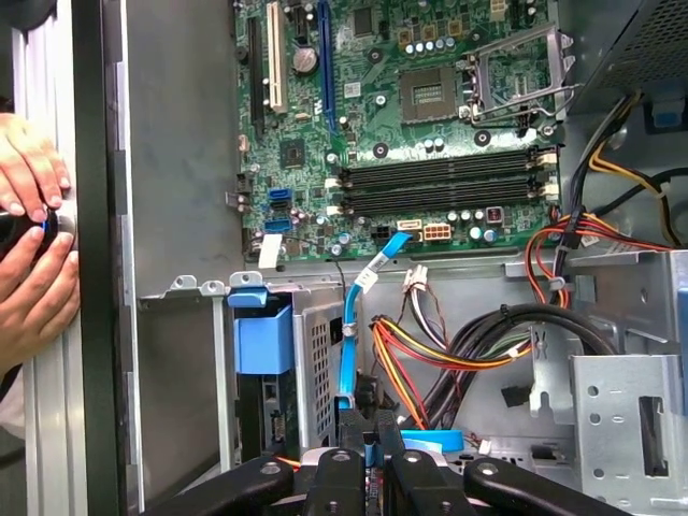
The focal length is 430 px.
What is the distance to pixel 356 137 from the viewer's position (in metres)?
0.332

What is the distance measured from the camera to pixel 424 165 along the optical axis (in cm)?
31.3

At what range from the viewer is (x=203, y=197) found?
1.022ft

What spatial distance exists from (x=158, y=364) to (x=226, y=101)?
216 millimetres

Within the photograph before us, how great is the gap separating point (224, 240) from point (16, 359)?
27.8 centimetres

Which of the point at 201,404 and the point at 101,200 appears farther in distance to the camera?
the point at 201,404

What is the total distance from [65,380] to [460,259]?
402 mm

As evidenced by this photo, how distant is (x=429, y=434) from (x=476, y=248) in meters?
0.173

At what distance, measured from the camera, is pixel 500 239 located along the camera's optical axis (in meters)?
0.303

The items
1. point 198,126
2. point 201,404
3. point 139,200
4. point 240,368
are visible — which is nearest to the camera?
point 240,368

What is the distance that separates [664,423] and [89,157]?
26.7cm

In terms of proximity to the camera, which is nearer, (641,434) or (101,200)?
(641,434)

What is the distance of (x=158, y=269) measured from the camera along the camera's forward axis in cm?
26.1

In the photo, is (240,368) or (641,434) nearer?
(641,434)

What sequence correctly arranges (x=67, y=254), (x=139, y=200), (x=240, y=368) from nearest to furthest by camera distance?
(x=240, y=368) → (x=139, y=200) → (x=67, y=254)

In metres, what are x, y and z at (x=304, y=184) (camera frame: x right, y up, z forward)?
(-0.031, 0.064, 0.342)

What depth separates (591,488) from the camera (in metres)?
0.155

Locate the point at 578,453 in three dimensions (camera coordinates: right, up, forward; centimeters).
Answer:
(8.8, -7.1, 15.8)

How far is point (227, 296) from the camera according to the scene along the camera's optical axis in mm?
208

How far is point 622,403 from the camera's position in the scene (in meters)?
0.153

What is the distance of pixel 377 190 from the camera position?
32.4cm

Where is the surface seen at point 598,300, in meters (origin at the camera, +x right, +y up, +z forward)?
(0.140, -0.020, 0.233)

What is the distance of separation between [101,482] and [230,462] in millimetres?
60
